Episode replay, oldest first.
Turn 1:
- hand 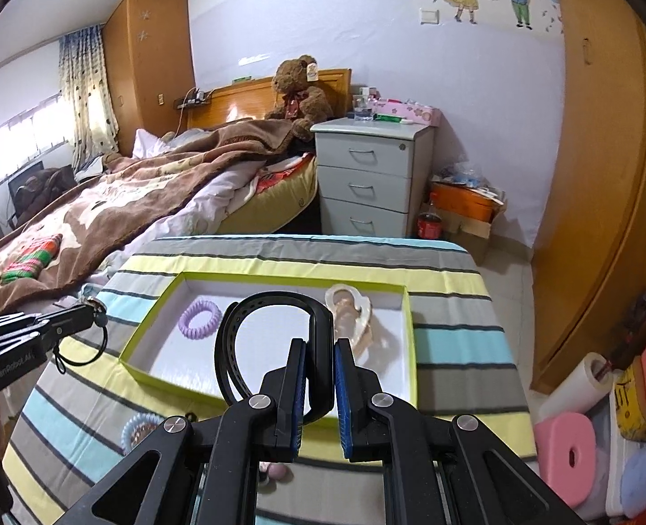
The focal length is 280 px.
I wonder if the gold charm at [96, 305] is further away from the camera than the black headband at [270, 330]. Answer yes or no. No.
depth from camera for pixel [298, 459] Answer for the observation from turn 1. Around 174 mm.
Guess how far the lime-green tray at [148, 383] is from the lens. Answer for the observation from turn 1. Around 216 mm.
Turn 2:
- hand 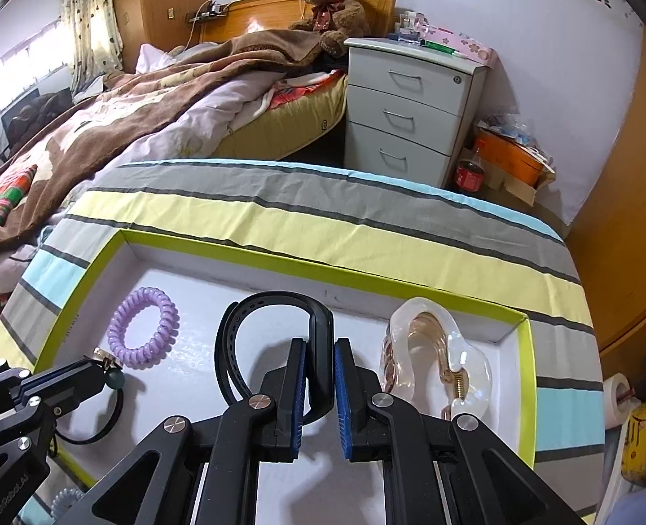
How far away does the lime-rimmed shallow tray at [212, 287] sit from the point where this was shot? Around 170 mm.
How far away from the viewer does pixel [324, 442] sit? Around 115 mm.
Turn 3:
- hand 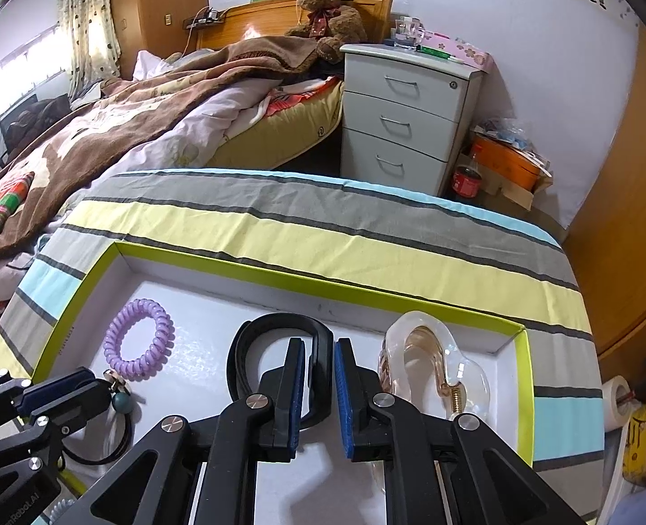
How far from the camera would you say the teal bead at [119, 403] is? Around 107 mm.
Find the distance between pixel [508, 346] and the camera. Around 133 mm.
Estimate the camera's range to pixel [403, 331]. Around 120 mm.
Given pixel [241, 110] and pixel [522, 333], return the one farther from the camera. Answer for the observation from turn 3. Pixel [241, 110].
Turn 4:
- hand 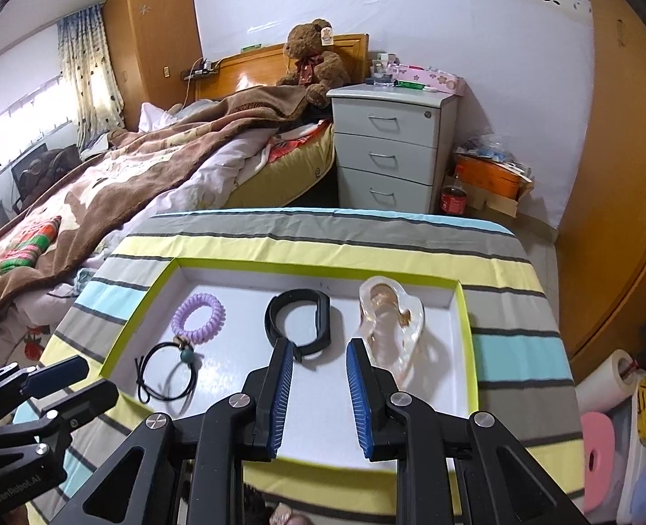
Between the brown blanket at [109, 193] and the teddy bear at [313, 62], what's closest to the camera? The brown blanket.
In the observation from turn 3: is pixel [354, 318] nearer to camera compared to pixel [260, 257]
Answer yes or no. Yes.
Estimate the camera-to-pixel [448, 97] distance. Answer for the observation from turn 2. Around 626 mm.
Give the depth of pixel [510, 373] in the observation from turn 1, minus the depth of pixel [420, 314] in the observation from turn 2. 91 mm.
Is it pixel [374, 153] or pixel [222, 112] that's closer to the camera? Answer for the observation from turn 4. Pixel [374, 153].
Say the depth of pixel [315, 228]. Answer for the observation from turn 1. Around 1280 mm.
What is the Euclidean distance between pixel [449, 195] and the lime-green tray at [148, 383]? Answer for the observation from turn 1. Around 1199 mm.
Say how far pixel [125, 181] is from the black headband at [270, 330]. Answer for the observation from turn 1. Around 1422 mm.
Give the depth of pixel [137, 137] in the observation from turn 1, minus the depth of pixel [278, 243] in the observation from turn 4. 1279 mm.
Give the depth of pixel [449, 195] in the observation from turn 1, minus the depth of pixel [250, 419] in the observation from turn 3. 1018 mm.
